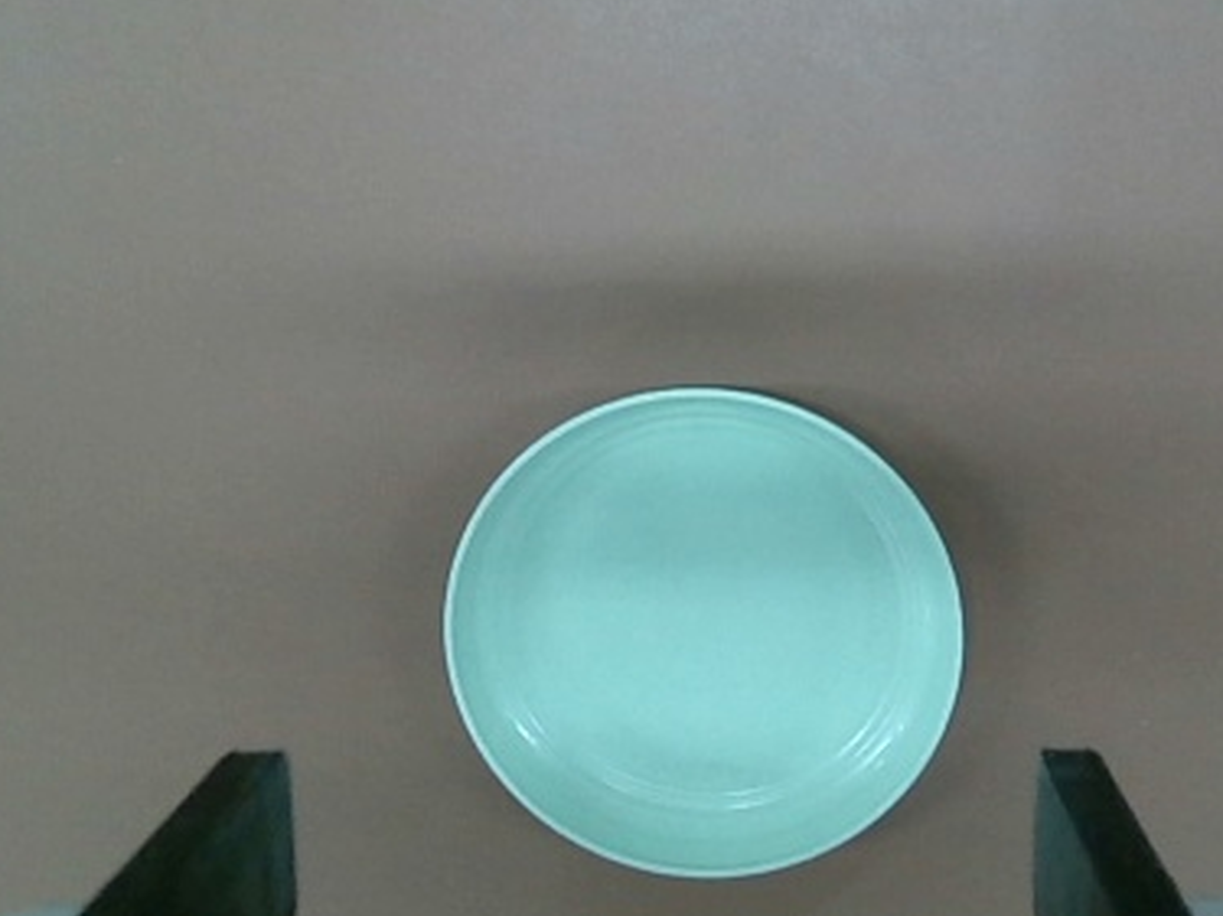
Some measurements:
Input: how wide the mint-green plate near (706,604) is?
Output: 19.6 cm.
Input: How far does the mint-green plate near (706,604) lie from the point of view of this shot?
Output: 50.0 cm.
